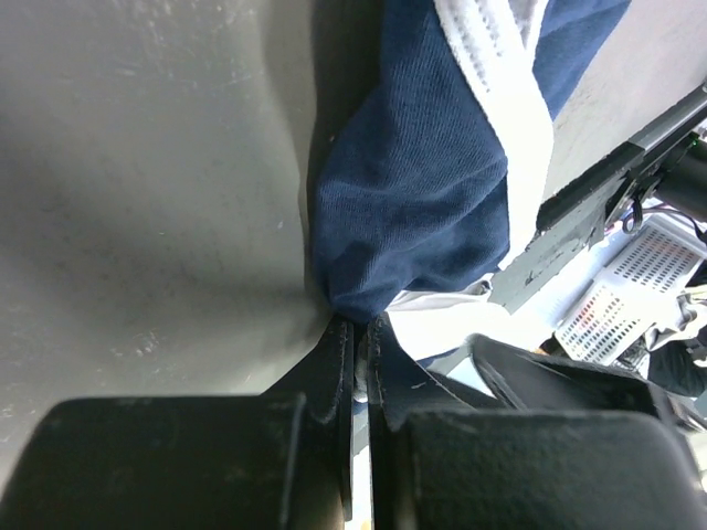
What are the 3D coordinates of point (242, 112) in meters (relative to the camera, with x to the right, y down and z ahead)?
(-0.020, -0.027, 0.075)

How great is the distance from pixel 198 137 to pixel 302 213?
3.6 centimetres

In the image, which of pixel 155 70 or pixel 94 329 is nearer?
pixel 155 70

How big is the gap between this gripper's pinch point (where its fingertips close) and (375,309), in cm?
2.0

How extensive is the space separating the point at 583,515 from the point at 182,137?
71mm

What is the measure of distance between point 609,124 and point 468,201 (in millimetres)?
187

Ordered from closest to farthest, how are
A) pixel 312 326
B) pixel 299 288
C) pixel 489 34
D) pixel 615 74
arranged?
pixel 489 34 < pixel 299 288 < pixel 312 326 < pixel 615 74

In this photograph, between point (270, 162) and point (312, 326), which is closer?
point (270, 162)

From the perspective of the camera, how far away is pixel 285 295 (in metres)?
0.123

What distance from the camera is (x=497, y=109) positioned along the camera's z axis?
84 mm

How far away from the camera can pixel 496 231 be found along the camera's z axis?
0.120 meters

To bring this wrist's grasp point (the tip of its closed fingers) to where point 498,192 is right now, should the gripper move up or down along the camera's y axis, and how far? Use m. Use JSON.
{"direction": "up", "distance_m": 0.037}

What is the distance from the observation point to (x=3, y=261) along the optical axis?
63 mm

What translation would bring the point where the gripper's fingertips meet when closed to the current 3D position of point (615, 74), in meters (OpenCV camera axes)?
(0.116, -0.106, 0.044)

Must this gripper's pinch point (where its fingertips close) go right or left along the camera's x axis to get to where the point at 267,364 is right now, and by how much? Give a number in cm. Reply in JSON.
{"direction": "left", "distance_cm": 3.1}

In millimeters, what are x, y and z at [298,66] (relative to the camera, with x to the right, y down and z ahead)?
(-11, -36, 77)

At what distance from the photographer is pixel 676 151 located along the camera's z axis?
394mm

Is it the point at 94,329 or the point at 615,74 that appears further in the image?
the point at 615,74

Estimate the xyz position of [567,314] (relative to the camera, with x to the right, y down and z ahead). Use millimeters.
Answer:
(387, 90, 799)

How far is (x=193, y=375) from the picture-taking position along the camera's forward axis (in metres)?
0.116

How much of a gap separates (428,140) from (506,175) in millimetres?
25

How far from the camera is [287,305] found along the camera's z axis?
12.7cm

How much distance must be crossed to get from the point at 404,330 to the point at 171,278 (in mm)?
92

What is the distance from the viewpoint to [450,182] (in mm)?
94

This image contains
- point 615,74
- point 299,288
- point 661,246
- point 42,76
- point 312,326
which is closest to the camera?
point 42,76

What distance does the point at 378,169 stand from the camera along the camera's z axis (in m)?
0.091
